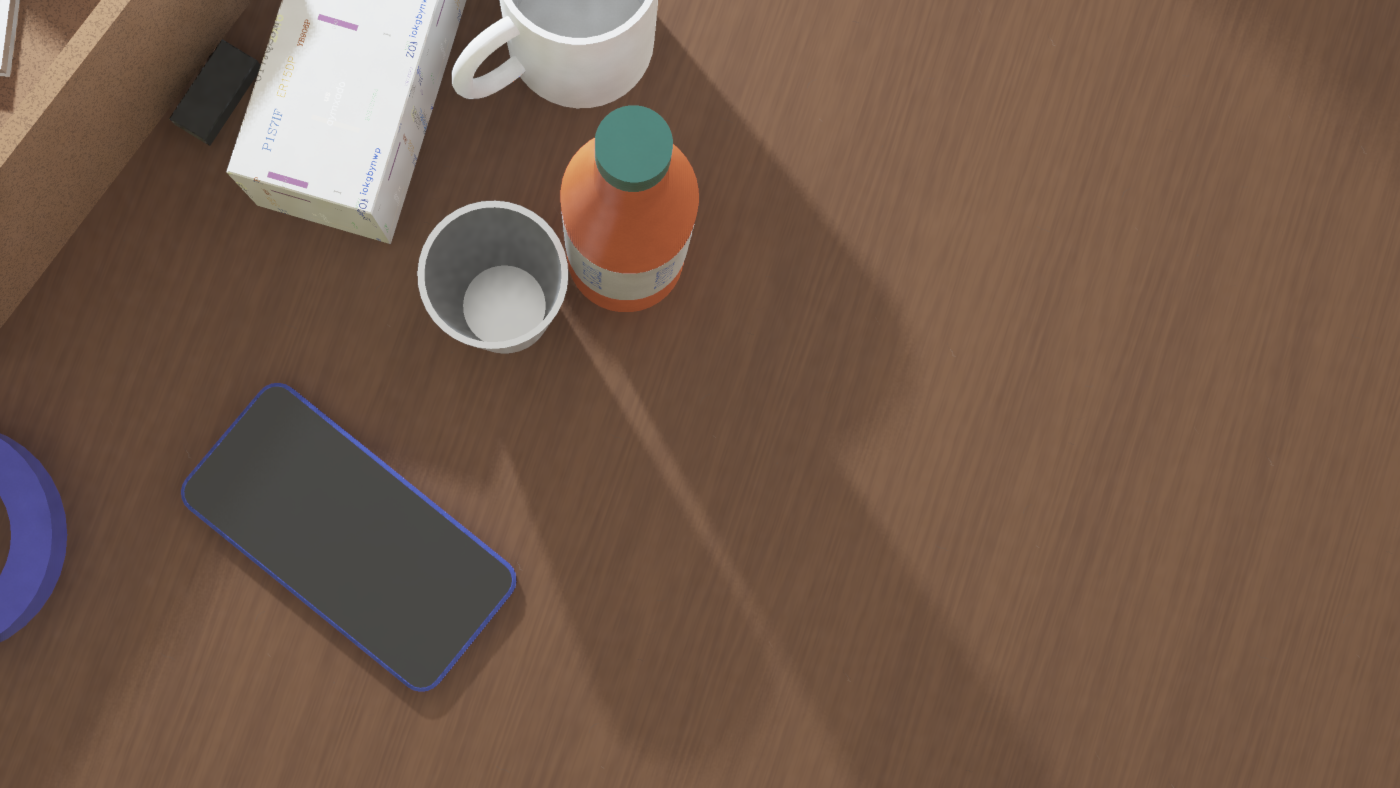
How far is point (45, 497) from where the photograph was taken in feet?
2.768

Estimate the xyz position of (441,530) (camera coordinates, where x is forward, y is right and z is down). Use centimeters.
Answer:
(86.8, -12.8, 6.8)

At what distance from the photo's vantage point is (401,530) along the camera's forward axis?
0.867 meters

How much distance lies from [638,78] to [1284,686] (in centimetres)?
45.3

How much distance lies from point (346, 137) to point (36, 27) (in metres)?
0.196

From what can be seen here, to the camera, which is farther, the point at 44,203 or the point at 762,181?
the point at 762,181

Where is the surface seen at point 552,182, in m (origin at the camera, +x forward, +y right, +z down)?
(0.898, -0.076, -0.108)

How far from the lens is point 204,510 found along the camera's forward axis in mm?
863

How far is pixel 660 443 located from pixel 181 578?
0.246 metres

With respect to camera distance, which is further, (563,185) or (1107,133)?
(1107,133)

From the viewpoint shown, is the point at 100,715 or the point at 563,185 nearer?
the point at 563,185

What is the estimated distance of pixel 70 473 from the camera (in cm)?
86.9

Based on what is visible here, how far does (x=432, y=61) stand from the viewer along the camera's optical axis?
858mm

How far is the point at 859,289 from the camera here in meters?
0.901

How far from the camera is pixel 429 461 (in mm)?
880

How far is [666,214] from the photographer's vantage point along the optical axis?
2.398 feet

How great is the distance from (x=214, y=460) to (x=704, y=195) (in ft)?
0.917
